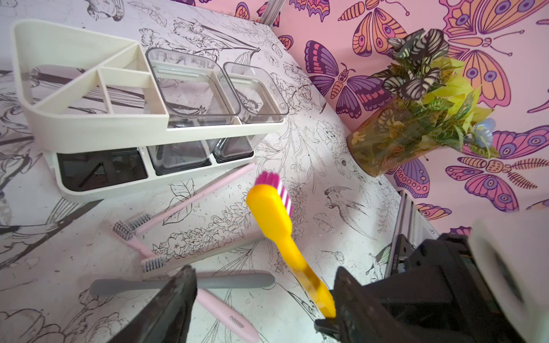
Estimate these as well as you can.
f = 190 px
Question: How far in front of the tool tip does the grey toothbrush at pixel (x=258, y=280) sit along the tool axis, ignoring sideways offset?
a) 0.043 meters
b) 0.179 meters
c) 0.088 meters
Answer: c)

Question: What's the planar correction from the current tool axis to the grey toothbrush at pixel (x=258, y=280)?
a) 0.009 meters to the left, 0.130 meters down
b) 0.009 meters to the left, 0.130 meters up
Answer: a)

